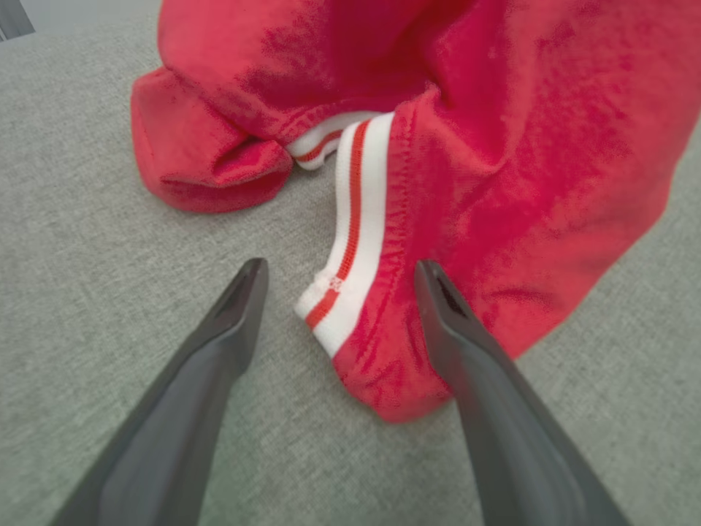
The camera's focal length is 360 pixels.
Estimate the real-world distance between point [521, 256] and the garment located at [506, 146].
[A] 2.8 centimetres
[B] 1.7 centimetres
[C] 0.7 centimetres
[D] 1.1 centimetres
[A]
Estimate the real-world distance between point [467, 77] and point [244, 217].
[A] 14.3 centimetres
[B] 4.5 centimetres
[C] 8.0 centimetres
[C]
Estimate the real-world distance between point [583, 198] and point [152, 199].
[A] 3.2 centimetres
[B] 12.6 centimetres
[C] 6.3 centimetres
[B]
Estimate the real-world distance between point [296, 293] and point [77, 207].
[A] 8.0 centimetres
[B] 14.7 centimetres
[A]
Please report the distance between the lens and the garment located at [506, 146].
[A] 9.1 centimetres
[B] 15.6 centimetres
[A]
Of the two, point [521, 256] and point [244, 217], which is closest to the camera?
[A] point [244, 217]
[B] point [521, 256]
[B]
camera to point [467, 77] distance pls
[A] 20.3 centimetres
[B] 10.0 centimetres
[B]
